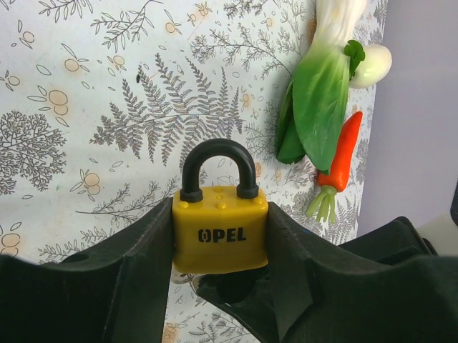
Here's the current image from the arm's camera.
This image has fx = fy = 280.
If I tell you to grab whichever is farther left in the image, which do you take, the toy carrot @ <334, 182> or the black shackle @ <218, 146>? The black shackle.
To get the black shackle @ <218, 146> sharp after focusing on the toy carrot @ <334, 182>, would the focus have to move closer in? Yes.
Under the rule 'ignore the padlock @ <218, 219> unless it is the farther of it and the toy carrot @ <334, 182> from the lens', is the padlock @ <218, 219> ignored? Yes.
